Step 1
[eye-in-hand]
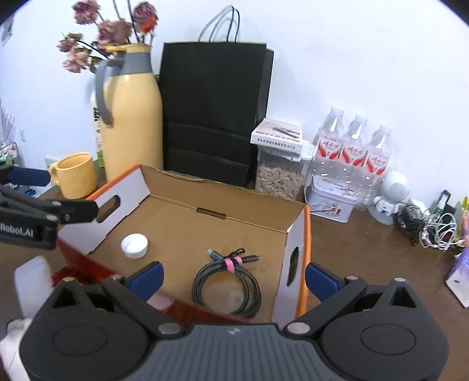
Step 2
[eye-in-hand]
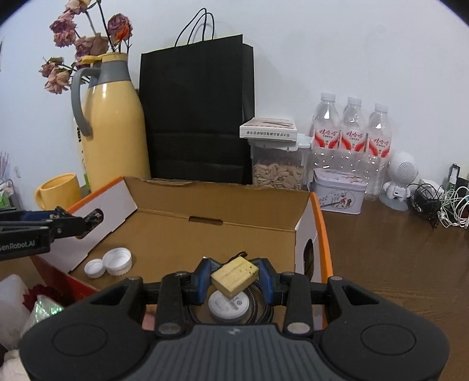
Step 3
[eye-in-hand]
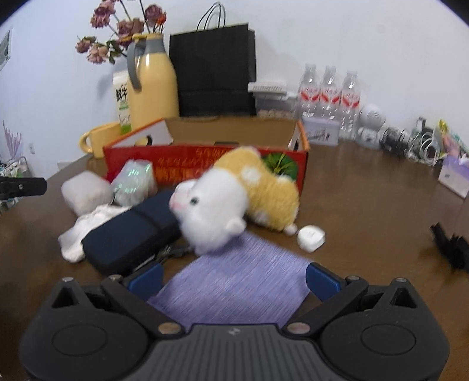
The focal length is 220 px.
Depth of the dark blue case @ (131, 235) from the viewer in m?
0.194

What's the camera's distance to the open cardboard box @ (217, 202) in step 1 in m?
0.395

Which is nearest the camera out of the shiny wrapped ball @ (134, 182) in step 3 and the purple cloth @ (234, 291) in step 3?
purple cloth

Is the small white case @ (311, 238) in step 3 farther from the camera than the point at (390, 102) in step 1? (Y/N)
N

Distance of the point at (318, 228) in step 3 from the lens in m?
0.240

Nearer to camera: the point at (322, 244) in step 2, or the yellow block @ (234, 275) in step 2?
yellow block @ (234, 275) in step 2

